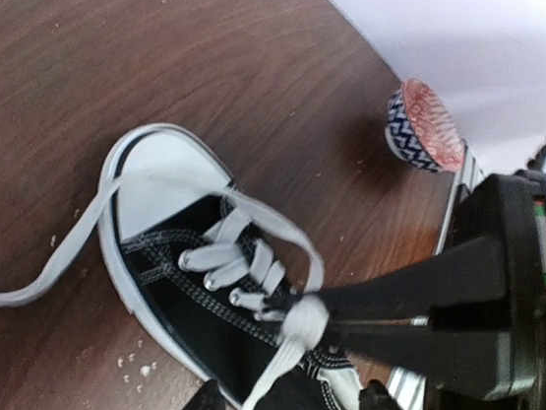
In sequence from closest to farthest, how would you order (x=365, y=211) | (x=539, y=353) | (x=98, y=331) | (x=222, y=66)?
(x=539, y=353), (x=98, y=331), (x=222, y=66), (x=365, y=211)

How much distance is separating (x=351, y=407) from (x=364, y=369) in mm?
78

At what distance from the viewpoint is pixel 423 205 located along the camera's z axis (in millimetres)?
368

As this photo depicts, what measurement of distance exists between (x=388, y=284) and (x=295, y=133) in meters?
0.212

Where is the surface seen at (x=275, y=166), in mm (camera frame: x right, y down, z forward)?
(2, -31, 263)

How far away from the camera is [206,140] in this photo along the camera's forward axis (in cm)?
23.5

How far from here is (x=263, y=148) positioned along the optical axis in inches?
10.29

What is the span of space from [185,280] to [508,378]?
14.7 centimetres

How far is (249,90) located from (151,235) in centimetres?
16.6

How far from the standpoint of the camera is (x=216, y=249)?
164 mm

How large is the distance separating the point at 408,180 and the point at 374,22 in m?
0.262

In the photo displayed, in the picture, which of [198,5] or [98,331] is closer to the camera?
[98,331]

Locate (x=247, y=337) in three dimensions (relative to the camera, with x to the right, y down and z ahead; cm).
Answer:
(-1.5, 7.3, 17.3)

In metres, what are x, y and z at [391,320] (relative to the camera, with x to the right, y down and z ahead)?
(0.035, 0.034, 0.091)

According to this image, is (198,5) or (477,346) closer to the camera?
(477,346)

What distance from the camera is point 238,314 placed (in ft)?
0.567

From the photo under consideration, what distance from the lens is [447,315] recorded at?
8.8 centimetres

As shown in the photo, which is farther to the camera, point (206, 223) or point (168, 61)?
point (168, 61)

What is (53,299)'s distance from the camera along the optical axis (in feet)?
0.496

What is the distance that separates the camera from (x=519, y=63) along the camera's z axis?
374 millimetres

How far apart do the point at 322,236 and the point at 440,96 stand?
37.6 centimetres

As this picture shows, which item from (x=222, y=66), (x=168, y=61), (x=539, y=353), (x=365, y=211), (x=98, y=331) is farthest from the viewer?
(x=365, y=211)

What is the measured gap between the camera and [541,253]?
7.9 cm
